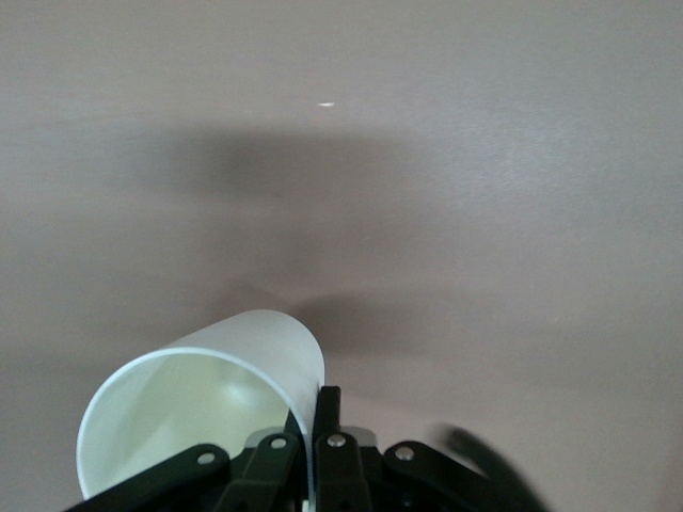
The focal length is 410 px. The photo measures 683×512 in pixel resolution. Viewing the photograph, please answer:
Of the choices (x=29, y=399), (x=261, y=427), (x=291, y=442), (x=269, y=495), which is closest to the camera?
(x=269, y=495)

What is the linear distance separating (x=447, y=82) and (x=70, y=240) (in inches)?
8.63

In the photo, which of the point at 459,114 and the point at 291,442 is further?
the point at 459,114

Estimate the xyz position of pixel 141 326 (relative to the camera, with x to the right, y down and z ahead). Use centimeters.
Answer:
(-11.8, 4.0, 23.9)

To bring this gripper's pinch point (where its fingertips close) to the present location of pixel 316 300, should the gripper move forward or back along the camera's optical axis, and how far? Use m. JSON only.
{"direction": "forward", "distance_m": 0.063}

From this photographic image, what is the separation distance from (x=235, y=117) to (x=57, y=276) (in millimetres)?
141

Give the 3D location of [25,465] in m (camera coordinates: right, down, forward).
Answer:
(-0.209, 0.136, 0.269)

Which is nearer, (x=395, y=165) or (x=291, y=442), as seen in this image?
(x=291, y=442)

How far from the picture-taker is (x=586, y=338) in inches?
8.61

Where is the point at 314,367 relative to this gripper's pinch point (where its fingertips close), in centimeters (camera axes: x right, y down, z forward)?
(-0.1, -1.6, 0.1)

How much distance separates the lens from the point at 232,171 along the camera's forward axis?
0.704ft

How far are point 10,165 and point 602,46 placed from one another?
30.7cm

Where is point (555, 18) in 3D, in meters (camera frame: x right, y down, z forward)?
(0.096, -0.109, 0.186)

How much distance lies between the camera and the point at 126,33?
0.203m

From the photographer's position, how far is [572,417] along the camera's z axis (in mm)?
229

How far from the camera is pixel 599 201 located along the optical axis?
0.203 m

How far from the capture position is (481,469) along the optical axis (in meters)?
0.242

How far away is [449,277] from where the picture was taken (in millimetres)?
218

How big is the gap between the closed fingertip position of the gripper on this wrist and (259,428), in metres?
0.047

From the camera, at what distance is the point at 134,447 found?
141mm

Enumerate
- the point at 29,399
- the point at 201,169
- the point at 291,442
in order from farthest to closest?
the point at 29,399
the point at 201,169
the point at 291,442

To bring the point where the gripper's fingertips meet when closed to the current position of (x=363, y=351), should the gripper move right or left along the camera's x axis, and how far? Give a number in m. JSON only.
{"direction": "right", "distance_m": 0.022}

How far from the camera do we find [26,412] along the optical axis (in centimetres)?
25.9

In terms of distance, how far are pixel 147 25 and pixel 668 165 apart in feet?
0.861

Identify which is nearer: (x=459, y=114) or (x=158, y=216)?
(x=459, y=114)

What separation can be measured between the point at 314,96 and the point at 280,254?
82mm

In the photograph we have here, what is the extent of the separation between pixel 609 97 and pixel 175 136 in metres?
0.214
